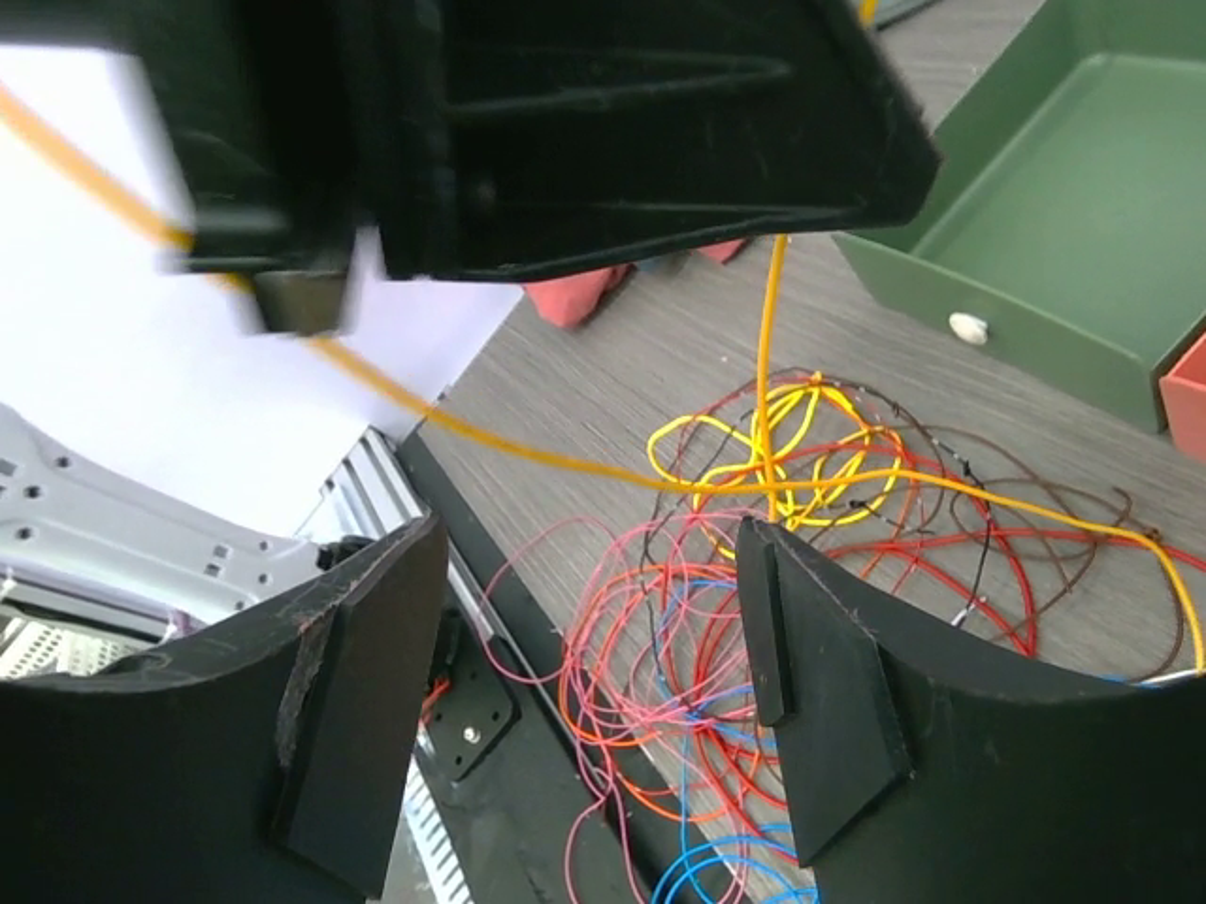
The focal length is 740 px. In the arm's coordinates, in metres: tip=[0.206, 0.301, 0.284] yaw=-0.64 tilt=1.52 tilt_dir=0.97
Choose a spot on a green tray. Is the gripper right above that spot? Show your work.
Green tray: at (1058, 234)
Going straight down, the gripper lands at: (961, 781)
Gap right in the picture ≈ 0.127 m
Gap up in the picture ≈ 0.263 m
Picture right, in the arm's axes = (cos(yaw), sin(yaw)) = (cos(-0.64), sin(-0.64)) = (0.802, -0.597)
Picture up, in the arm's axes = (-sin(yaw), cos(yaw)) = (0.597, 0.802)
Move = gap right * picture right + gap up * picture up = 0.127 * (0.802, -0.597) + 0.263 * (0.597, 0.802) = (0.259, 0.135) m
New position = tip + move = (0.206, 0.301) + (0.259, 0.135) = (0.465, 0.436) m
Length of the move = sqrt(0.259^2 + 0.135^2) = 0.292 m
Lined up (within 0.02 m)? 0.292 >= 0.02, so no
